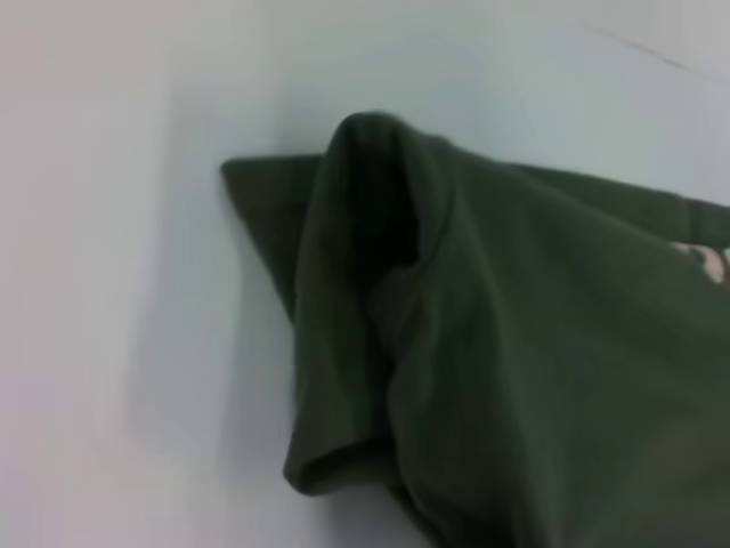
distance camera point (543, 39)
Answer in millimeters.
About 352 millimeters
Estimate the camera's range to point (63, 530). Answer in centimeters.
About 17.6 centimeters
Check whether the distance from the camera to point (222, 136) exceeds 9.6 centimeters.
Yes
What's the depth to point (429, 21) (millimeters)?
About 313 millimeters
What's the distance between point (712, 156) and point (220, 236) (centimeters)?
About 30.2 centimeters
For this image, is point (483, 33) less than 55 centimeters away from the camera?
Yes
